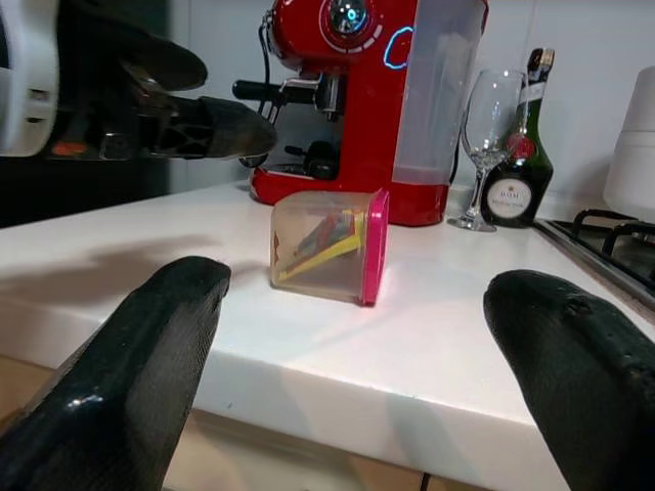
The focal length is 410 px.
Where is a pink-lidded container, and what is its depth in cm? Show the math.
Location: (325, 246)
Endpoints: (270, 241), (384, 248)
Apparent size = sqrt((384 - 270)**2 + (248 - 241)**2) = 114 px
True size ~ 7.5 cm
Depth = focal length * true size / apparent size = 410 * 7.5 / 114 = 27.0 cm
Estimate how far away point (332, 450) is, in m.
0.19
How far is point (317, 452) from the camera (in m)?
0.19
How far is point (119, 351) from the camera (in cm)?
5.9
